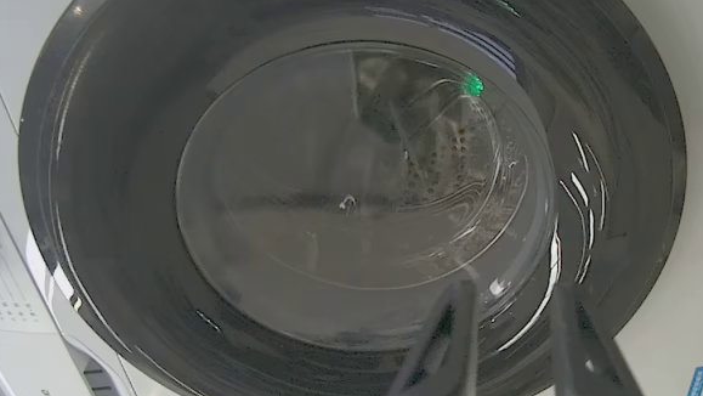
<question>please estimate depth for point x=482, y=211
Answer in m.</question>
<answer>0.497 metres, roughly.</answer>
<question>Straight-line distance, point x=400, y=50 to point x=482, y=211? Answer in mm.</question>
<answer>Close to 160 millimetres.</answer>
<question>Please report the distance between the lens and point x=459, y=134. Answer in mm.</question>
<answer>463 millimetres.</answer>
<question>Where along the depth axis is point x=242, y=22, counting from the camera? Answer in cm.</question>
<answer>Its depth is about 36.6 centimetres.</answer>
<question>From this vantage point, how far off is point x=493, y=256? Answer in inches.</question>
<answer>That's 20.1 inches.</answer>
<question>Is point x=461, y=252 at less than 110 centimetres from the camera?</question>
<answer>yes</answer>
